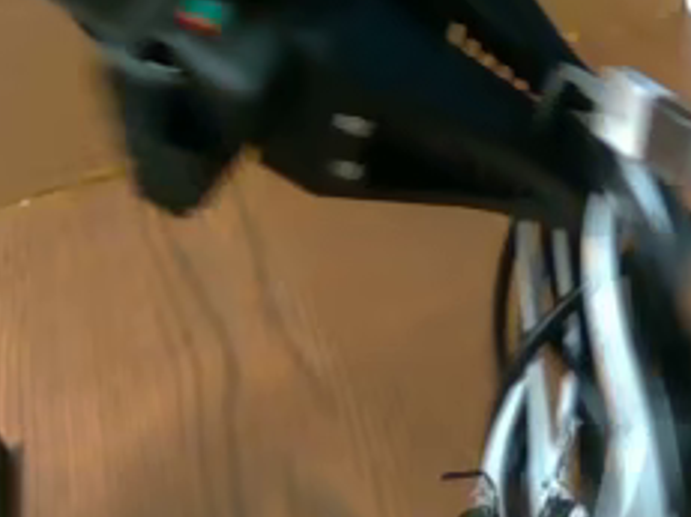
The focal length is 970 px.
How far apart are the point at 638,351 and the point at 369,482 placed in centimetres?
42.8

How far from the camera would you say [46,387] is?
741 mm

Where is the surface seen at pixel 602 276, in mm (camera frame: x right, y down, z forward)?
(52, 4, 190)

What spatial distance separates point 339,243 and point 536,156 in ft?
2.003

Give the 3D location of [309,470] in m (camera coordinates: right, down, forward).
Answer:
(-0.019, 0.130, 0.610)

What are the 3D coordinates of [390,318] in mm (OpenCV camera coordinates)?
(36, 44, 714)

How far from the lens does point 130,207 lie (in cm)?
93.8

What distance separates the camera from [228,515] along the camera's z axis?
0.596 m

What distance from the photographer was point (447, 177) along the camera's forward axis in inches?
8.77

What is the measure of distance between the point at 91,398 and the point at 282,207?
24.9cm

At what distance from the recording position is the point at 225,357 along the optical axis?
0.722 m

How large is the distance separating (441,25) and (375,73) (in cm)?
2.9

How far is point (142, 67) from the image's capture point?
0.606ft

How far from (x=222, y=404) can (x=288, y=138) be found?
0.483 m

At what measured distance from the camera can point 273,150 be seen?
0.736ft

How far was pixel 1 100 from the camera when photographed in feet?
3.070

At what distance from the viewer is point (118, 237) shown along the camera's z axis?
2.935ft

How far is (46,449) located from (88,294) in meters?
0.176
